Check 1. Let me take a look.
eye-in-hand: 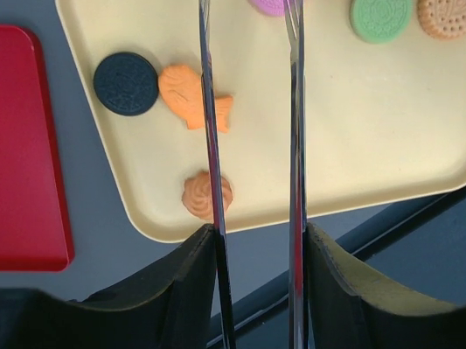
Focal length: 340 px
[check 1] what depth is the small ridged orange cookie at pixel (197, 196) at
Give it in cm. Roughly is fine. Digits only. 29
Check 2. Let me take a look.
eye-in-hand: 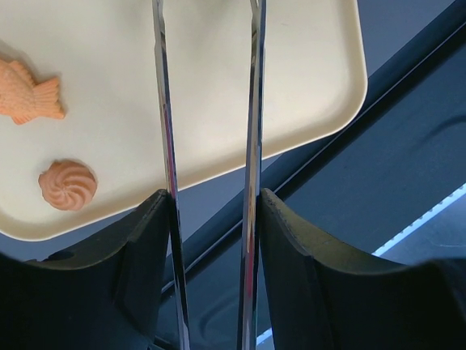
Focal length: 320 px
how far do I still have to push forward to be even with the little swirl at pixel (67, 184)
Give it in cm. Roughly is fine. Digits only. 6
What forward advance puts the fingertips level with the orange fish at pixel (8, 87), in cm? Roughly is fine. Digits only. 8
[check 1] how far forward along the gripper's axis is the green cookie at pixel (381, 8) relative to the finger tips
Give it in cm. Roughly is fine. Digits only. 18
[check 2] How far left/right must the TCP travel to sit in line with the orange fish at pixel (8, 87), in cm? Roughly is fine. left 13
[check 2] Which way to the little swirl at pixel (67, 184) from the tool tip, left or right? left
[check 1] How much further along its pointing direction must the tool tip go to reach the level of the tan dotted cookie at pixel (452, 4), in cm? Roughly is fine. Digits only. 18
